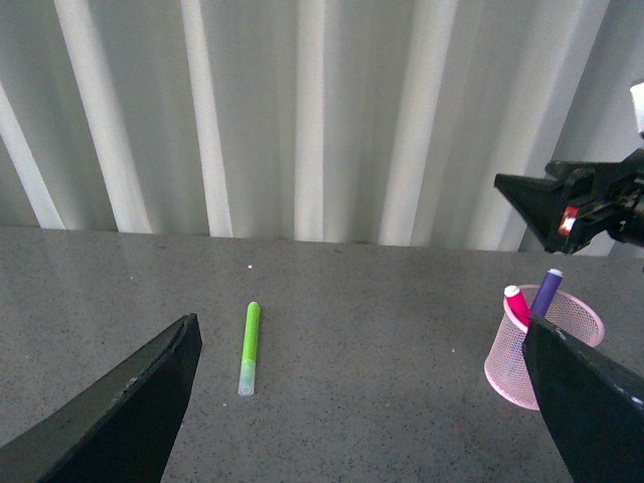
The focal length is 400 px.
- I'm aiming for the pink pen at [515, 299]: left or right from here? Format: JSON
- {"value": "right"}
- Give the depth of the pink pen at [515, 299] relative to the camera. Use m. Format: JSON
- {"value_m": 0.401}
